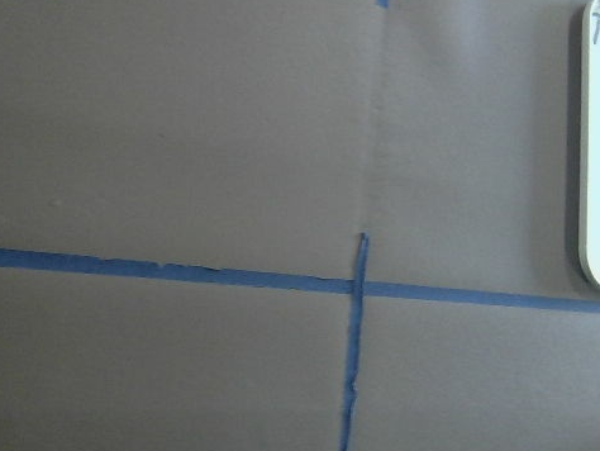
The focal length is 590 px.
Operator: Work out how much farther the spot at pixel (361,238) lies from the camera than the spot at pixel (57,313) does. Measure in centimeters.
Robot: Around 8.5cm.
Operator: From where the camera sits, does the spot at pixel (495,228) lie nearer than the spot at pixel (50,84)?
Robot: No.
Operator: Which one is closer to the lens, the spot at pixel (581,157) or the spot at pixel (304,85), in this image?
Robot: The spot at pixel (304,85).
